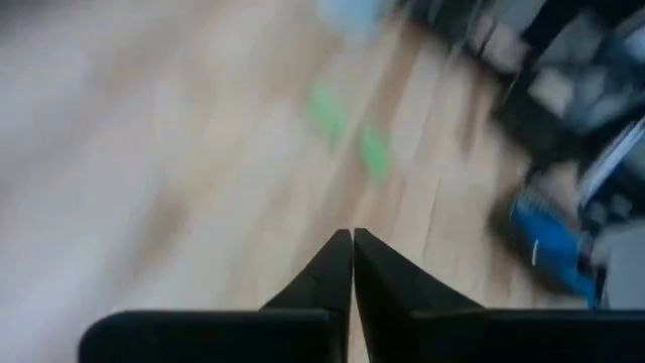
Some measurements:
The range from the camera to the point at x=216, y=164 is 29.0 centimeters.
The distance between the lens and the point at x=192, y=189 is 27.2 centimeters.
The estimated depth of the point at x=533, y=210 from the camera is 41.8 centimeters.
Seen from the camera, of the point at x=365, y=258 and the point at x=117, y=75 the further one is the point at x=117, y=75.
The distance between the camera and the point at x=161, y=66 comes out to 30.5 centimeters.
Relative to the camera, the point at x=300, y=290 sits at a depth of 6.5 centimeters.
